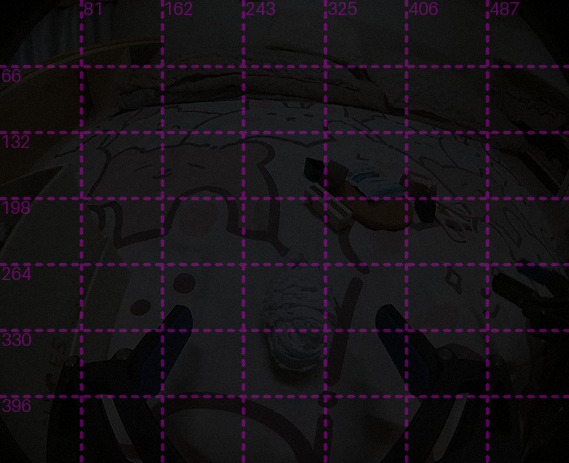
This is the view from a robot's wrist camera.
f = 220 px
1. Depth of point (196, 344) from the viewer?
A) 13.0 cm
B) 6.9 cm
A
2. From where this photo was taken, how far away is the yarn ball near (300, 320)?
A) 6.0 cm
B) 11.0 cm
B
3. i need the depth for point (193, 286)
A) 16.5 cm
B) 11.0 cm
A
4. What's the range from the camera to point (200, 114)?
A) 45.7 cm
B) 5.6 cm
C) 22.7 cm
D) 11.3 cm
A
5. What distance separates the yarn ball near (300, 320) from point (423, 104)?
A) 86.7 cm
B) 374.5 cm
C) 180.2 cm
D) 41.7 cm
A
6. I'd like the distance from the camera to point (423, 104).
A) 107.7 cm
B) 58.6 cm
B
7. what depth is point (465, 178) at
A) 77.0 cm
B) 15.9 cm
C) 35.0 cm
C
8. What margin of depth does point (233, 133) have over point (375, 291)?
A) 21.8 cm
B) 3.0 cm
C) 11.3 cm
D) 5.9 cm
A
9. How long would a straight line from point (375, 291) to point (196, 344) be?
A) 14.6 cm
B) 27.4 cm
A
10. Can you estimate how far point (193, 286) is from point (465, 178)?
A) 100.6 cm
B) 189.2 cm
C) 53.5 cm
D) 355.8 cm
C
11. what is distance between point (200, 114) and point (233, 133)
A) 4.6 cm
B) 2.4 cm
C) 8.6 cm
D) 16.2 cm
D
